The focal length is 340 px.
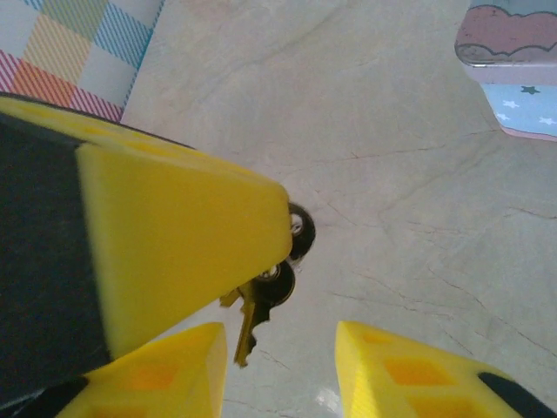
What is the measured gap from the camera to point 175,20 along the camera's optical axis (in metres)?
0.579

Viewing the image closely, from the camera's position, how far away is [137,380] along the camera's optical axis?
67 millimetres

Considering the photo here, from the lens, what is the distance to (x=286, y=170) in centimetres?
29.8

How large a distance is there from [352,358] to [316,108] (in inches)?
9.85

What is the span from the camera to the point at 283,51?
347 mm

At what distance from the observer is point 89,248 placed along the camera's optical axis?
5.1cm

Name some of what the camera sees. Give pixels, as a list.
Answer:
- key (245, 325)

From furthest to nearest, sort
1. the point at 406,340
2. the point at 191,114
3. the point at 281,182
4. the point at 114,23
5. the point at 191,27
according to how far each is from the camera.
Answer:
the point at 114,23
the point at 191,27
the point at 191,114
the point at 281,182
the point at 406,340

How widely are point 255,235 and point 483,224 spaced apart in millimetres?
166

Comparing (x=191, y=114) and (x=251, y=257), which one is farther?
(x=191, y=114)

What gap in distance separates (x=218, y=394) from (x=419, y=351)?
4.9 cm

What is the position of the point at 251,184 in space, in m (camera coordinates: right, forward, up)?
(-0.004, 0.065, 0.005)

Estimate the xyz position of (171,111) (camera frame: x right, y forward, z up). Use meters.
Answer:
(-0.149, 0.492, 0.143)

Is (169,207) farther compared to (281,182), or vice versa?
(281,182)

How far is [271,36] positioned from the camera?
36.8 cm

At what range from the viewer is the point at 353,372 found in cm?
7.3

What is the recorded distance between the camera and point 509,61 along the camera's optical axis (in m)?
0.125

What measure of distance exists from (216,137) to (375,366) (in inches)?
13.99
